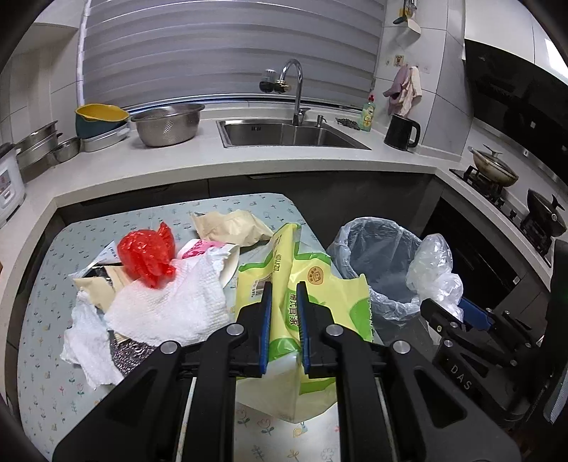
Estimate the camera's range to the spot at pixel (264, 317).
92 mm
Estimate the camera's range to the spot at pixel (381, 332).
358 mm
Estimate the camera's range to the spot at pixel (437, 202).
897 mm
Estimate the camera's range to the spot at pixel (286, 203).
526 mm
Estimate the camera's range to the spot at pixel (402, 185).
852 mm
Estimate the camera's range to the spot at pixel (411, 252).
486 mm
